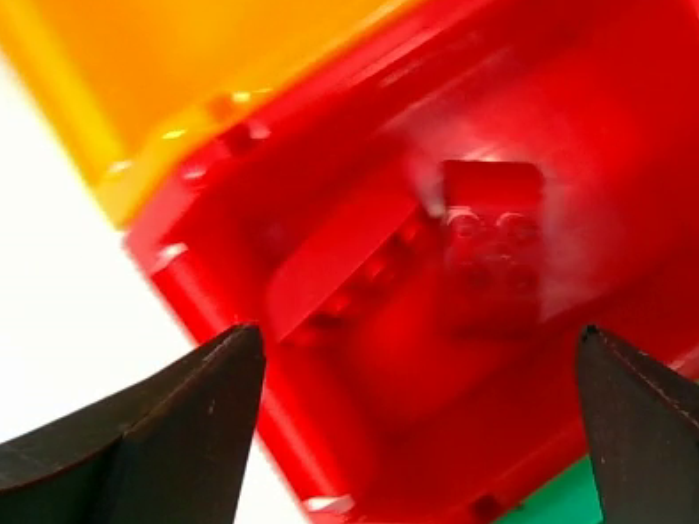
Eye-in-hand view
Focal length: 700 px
If arms enter from the left and right edges of the photo and the nearer arm always does the grasp, should the left arm take the red container @ (x=561, y=150)? Return JSON.

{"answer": "no"}

Which way should the red container @ (x=561, y=150) be pushed to move it toward the nearest side edge of the photo, left or right? Return JSON.

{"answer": "right"}

